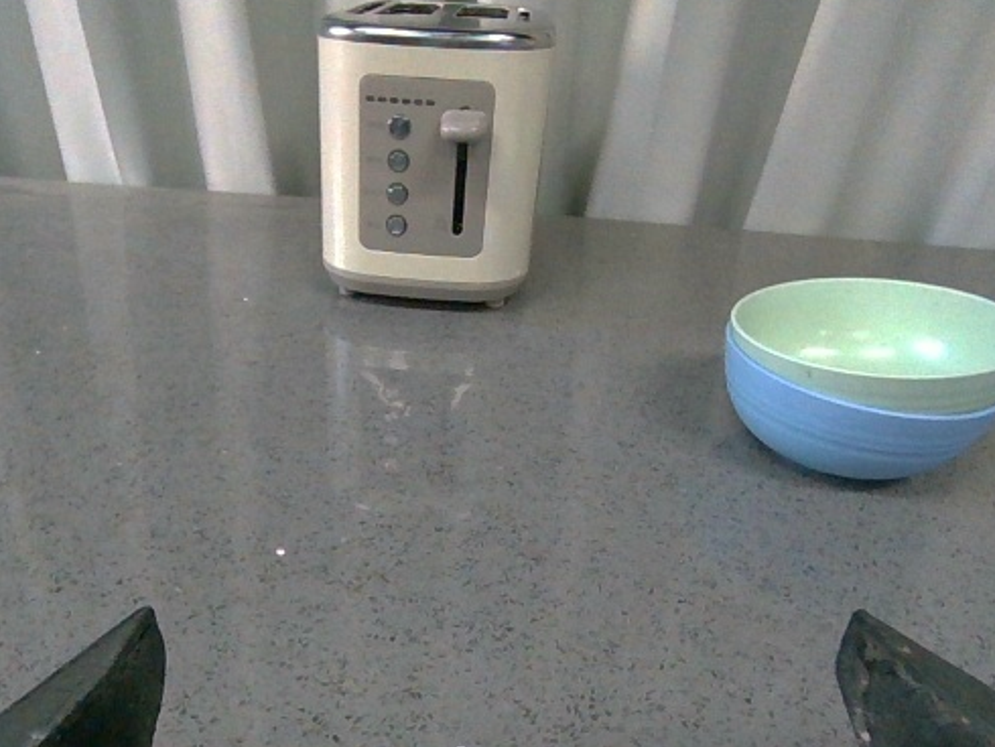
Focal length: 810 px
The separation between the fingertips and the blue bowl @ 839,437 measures 326 millimetres.
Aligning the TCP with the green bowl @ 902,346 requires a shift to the right.
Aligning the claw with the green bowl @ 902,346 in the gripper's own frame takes 257 millimetres to the right and 92 millimetres down.
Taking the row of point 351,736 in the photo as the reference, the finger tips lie above it.
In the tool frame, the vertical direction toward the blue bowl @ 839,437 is down.
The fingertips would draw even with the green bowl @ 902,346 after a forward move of 336 millimetres.
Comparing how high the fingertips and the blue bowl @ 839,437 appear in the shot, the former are lower.
